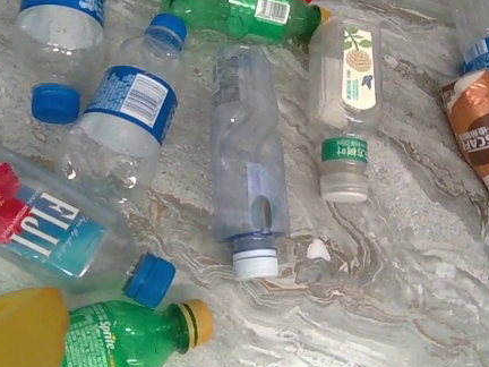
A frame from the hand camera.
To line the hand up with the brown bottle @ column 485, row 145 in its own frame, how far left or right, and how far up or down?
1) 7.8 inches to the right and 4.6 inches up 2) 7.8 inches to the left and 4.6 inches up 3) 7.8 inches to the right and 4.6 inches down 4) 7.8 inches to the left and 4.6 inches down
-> 3) 7.8 inches to the right and 4.6 inches down
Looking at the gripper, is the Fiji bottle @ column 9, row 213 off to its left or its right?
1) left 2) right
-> 1) left
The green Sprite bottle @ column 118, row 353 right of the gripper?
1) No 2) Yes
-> 1) No
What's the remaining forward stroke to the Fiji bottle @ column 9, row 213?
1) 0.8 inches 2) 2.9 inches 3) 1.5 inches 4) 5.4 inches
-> 4) 5.4 inches
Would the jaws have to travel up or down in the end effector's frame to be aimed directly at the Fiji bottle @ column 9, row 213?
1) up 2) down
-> 2) down
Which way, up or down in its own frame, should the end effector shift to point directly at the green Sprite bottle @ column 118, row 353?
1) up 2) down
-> 2) down
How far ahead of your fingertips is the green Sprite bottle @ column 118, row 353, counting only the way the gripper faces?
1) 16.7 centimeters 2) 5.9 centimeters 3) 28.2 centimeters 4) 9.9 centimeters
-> 4) 9.9 centimeters
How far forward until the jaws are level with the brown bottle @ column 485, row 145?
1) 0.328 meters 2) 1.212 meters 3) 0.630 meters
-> 1) 0.328 meters
